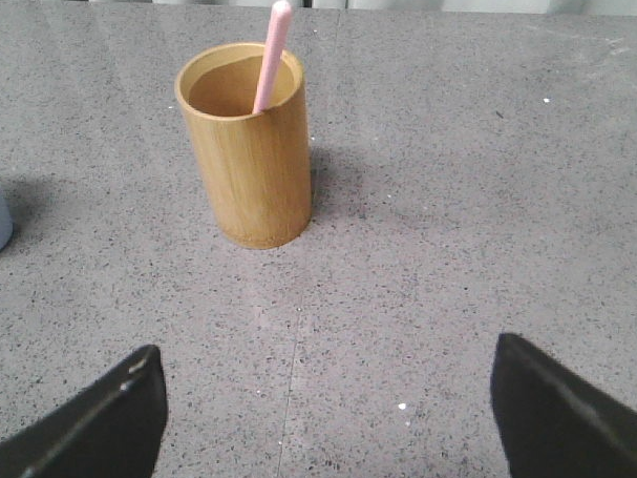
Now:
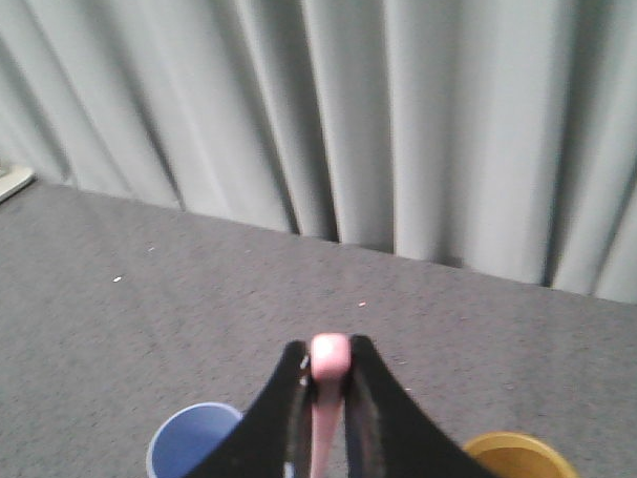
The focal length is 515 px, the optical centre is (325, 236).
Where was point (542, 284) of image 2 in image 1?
[303, 7]
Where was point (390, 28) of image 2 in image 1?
out of view
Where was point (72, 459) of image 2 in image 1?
out of view
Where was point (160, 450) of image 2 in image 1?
out of view
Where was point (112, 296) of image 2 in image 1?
out of view
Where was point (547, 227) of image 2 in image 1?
out of view
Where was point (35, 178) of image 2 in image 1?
out of view
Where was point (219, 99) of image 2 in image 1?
out of view
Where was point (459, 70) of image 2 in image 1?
out of view
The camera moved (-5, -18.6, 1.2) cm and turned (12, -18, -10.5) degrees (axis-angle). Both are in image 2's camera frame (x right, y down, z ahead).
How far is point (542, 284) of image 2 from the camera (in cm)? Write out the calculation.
Same point in image 1: (303, 7)
Lens distortion: small
Corrected for the turn = (303, 7) rotated by (-12, 18, 10.5) degrees = (496, 134)
Parallax in y = 134 - 284 = -150 px
Pixels from centre = 134 - 236 = -102 px
Depth = (focal length · move down - pixels from centre · move ahead) / parallax = (515 · (-18.6) - (-102) · 1.2) / (-150) = (-9579 - (-122.4)) / (-150) = -9456.6 / (-150) = 63.0 cm
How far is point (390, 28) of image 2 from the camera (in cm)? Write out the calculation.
Same point in image 1: out of view, so can't triangulate
Depth by eye ≈ 51.1 cm
